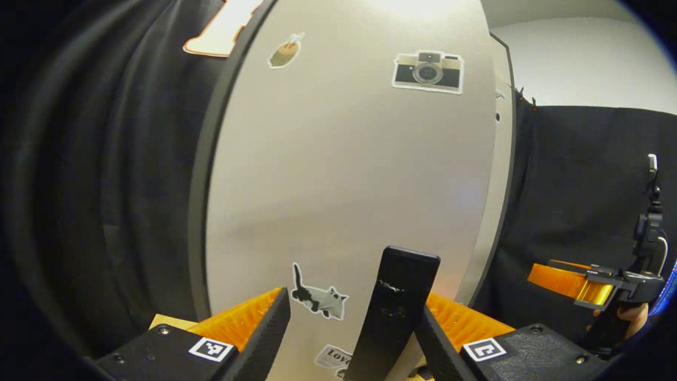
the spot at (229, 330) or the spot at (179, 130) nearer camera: the spot at (229, 330)
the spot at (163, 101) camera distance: 18.1 inches
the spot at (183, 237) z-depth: 21.1 inches
